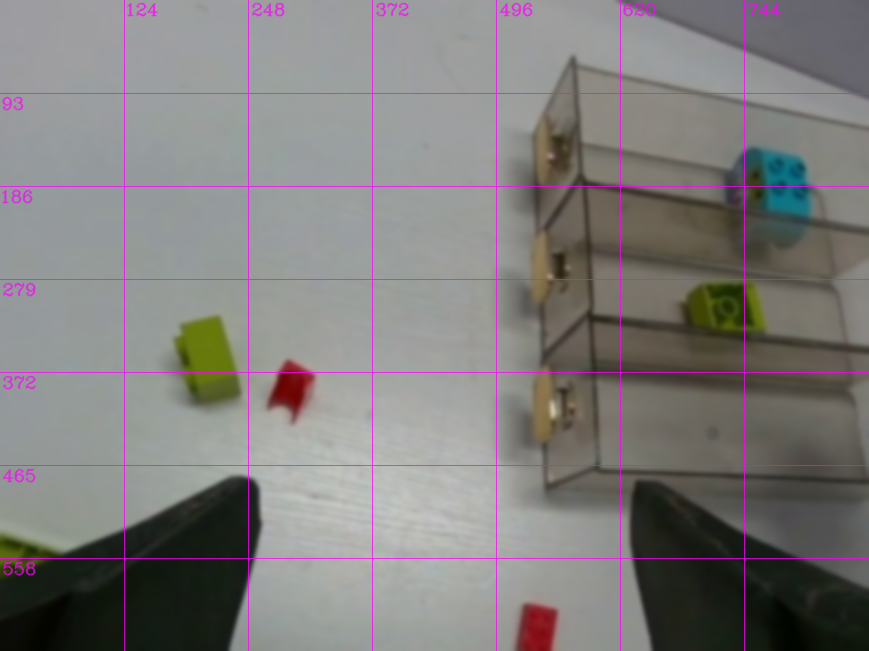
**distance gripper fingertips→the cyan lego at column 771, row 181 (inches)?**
Around 15.0 inches to the cyan lego at column 771, row 181.

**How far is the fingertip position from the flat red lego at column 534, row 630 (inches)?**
Around 8.6 inches, I'd say.

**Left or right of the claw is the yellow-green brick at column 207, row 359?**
Left!

